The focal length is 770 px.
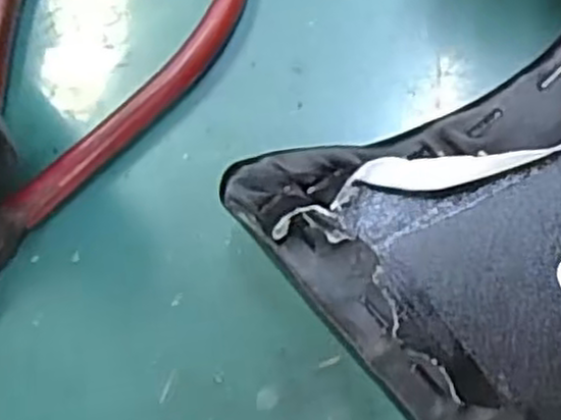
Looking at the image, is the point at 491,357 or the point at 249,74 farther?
the point at 249,74

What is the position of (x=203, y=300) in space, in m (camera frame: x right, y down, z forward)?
(-0.022, 0.027, 0.239)

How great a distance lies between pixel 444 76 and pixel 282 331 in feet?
0.31

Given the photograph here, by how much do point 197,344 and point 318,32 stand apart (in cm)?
10.6

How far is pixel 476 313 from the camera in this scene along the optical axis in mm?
184

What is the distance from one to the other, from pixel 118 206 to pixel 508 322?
0.416 feet

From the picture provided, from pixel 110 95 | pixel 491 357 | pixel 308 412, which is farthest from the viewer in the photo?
pixel 110 95

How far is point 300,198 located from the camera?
0.628 ft

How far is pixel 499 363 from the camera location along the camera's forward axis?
0.18 meters

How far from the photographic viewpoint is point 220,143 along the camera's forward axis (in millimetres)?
248

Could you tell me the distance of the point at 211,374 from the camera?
23.6 cm

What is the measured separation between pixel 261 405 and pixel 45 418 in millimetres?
63

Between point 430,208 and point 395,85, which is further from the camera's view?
point 395,85

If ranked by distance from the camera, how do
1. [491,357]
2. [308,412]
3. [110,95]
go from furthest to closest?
[110,95]
[308,412]
[491,357]

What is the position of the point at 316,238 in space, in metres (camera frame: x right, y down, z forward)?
(0.009, 0.007, 0.189)

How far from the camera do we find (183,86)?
0.25 m

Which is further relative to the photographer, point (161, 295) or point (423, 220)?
point (161, 295)

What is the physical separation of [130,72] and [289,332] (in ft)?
0.33

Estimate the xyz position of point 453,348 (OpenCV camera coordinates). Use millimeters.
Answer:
(41, 33, 182)

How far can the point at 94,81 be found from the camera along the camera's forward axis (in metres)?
0.26

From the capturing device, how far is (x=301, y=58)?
0.826 feet

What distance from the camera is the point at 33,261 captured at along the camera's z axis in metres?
0.25

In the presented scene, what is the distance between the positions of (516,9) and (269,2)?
8.3 centimetres
